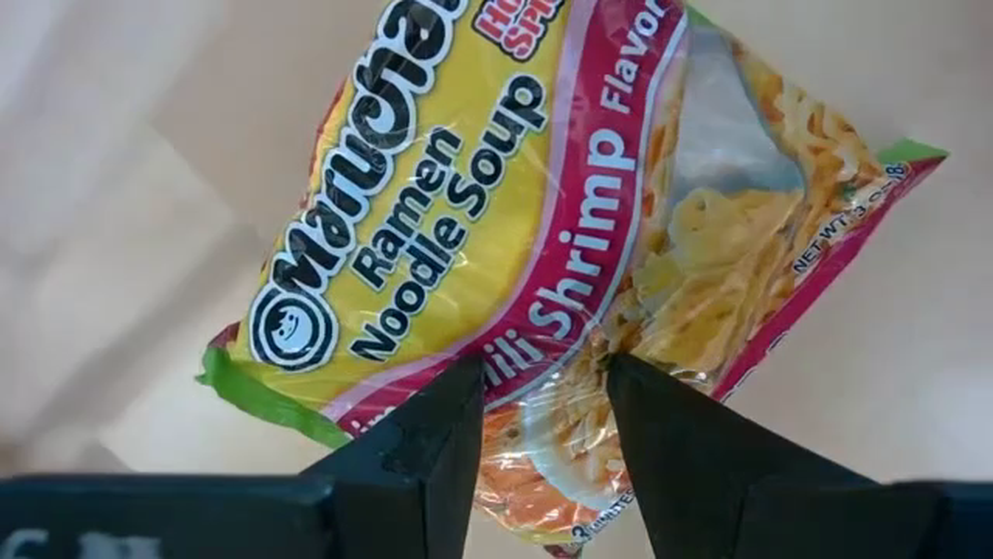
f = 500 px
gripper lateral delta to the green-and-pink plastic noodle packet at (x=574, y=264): 0.2 inches to the right.
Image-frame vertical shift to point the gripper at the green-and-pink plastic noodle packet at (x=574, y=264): Up.
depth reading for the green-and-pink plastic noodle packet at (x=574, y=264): 4.0 inches.
